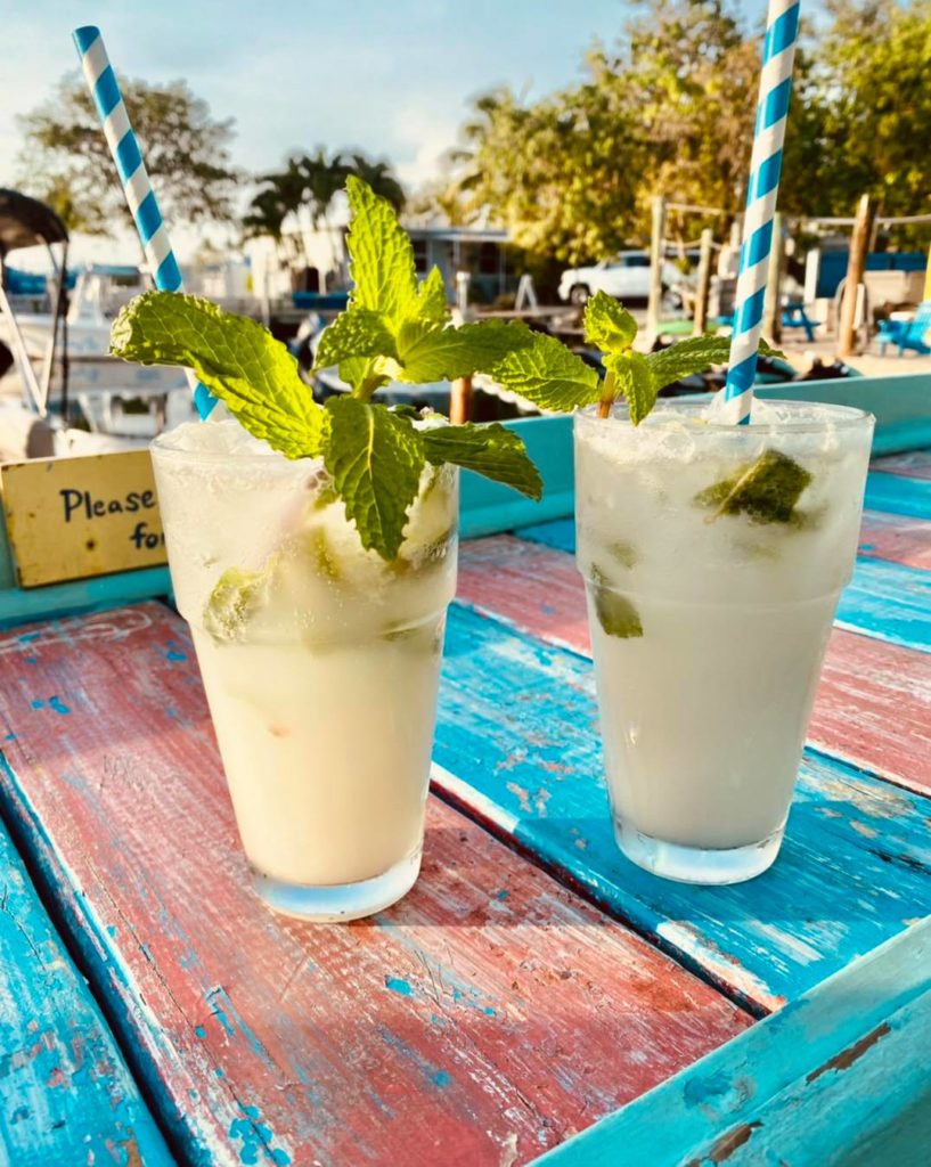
For the green mint garnish at (362, 359), the width is 9.2 centimeters.
The breadth of the cocktail glass at (712, 618) is about 7.1 centimeters.
In this image, the depth of the blue and white striped straw at (136, 179) is roughly 43.6 centimeters.
